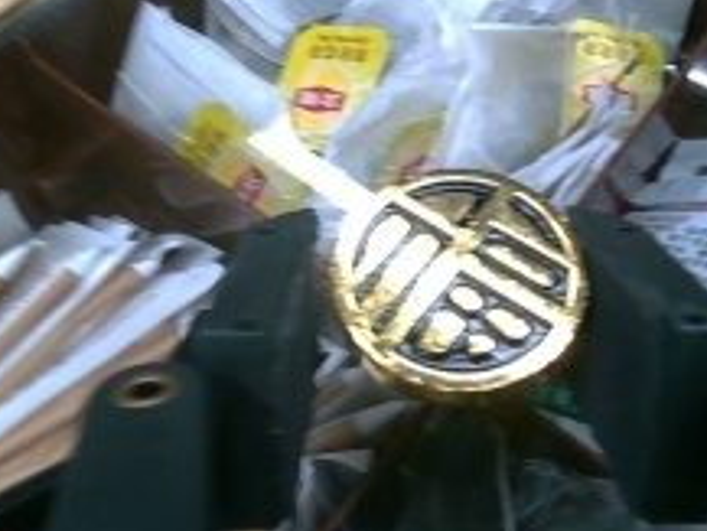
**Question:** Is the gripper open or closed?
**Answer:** The gripper is partly open, with its jaws apart.

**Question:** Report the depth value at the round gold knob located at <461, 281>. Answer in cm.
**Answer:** The round gold knob located at <461, 281> sits about 8.9 cm away.

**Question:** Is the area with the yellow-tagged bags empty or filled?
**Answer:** Filled with bags

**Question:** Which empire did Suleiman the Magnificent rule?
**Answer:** The Ottoman Empire

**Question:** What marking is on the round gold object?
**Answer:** Raised gold lines and shapes on black

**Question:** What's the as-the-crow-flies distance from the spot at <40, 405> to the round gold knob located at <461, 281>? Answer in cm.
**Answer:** 9.0 cm

